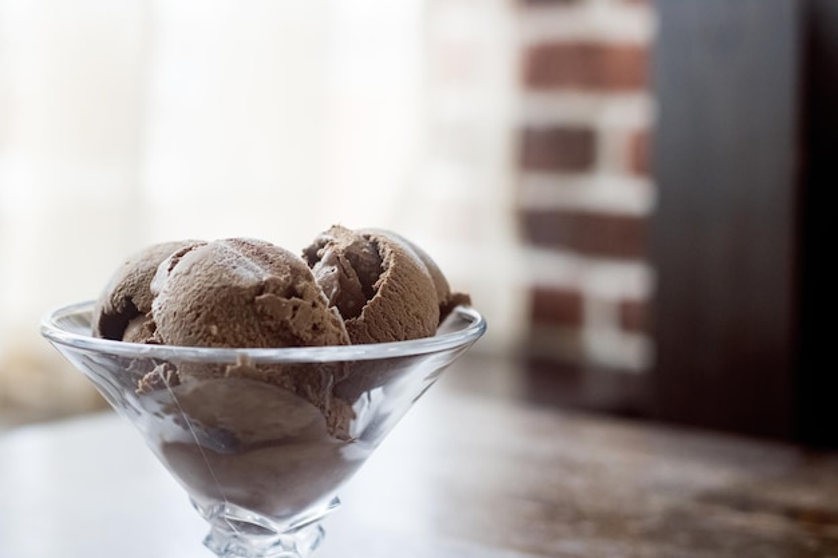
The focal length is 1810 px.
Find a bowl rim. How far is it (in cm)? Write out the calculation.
Pixel: (257, 356)
Opposite edges: (40, 332), (470, 344)
Apparent span = √((470 - 40)² + (344 - 332)²) = 430 px
Physical span ≈ 11.1 cm
Depth = focal length × physical span / apparent span = 1810 × 11.1 / 430 = 46.7 cm
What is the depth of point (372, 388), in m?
0.477
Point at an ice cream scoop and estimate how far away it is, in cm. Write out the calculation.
Pixel: (241, 299)
Opposite edges: (151, 288), (339, 315)
Apparent span = √((339 - 151)² + (315 - 288)²) = 190 px
Physical span ≈ 5.0 cm
Depth = focal length × physical span / apparent span = 1810 × 5.0 / 190 = 47.6 cm
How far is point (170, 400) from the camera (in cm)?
46.9
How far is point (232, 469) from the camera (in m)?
0.477
